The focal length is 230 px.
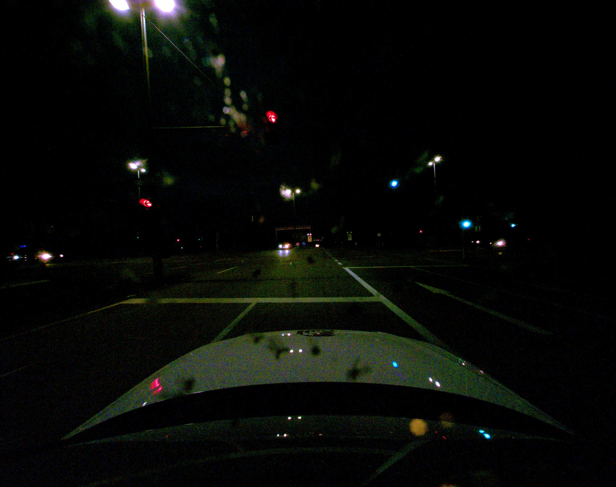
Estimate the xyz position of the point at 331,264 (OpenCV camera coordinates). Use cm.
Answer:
(133, 150, 1561)

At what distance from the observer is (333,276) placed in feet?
33.1

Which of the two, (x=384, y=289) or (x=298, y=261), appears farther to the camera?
(x=298, y=261)

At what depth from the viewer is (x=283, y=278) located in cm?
987

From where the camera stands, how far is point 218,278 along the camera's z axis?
10.4 m

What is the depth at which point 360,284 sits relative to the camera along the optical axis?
8109mm

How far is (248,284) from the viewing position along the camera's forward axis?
8.52 m

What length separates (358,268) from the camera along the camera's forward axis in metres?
12.8

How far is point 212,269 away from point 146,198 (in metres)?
5.98

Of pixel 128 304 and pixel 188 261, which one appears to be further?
pixel 188 261

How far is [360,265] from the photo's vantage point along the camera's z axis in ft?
47.3

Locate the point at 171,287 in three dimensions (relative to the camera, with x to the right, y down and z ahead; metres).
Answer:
(-5.09, 1.61, 8.31)

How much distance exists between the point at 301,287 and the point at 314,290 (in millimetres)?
778

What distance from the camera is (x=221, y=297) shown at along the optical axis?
6.70 m

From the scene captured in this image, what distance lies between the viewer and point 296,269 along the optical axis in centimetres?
1302

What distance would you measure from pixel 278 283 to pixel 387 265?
26.7 ft

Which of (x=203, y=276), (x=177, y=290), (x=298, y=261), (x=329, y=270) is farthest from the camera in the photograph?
(x=298, y=261)

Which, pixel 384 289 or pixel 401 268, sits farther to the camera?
pixel 401 268

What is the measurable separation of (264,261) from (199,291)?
12.1 metres

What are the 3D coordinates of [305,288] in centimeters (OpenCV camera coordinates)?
(-22, 152, 766)

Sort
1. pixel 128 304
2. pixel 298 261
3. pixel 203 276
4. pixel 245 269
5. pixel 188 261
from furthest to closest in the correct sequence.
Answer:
1. pixel 188 261
2. pixel 298 261
3. pixel 245 269
4. pixel 203 276
5. pixel 128 304

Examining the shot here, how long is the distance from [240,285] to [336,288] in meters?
3.54

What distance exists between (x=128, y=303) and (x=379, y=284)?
293 inches
